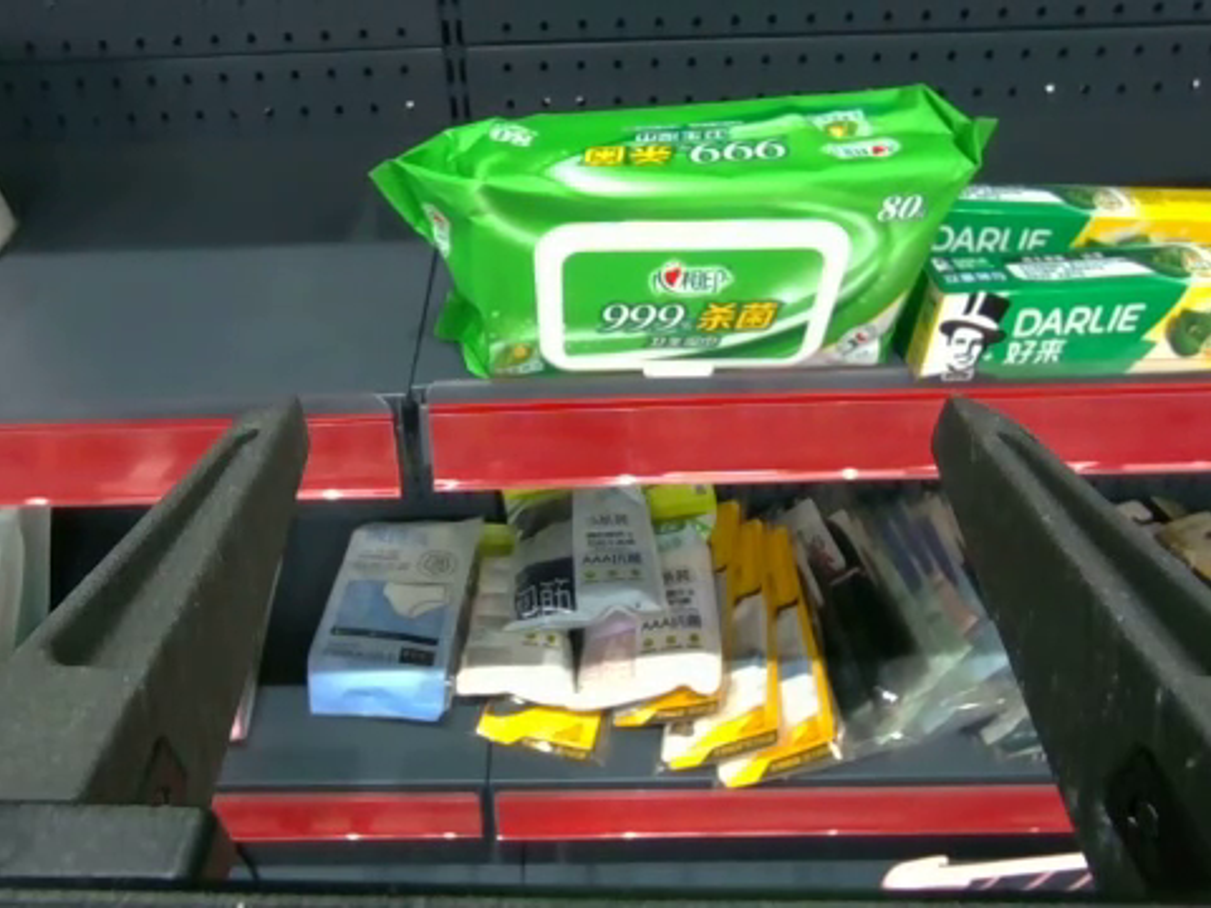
[INFO] the green wipes pack at (674, 240) span across: 113 mm.
[INFO] depth order the red edge strip at (939, 810) vs the green wipes pack at (674, 240) - farther: The red edge strip.
[INFO] the green wipes pack at (674, 240) major axis length: 198 mm.
